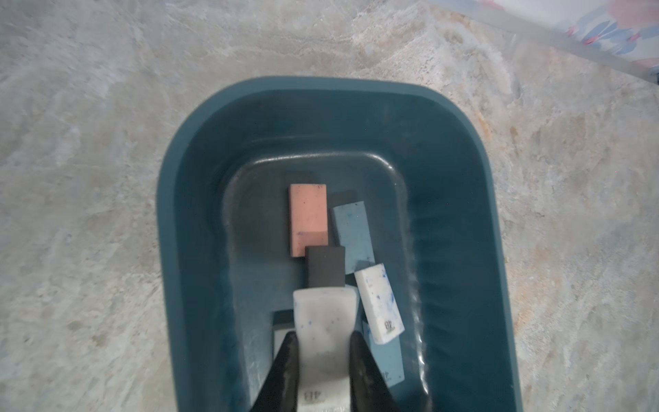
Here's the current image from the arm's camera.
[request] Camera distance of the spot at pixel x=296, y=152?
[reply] The camera is 0.15 m from the spot at pixel x=296, y=152.
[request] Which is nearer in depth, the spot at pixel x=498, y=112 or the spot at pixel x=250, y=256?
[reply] The nearer one is the spot at pixel x=250, y=256.
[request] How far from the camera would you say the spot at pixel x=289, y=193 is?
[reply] 0.15 m from the camera.
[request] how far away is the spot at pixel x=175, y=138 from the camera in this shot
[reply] Looks like 0.08 m.
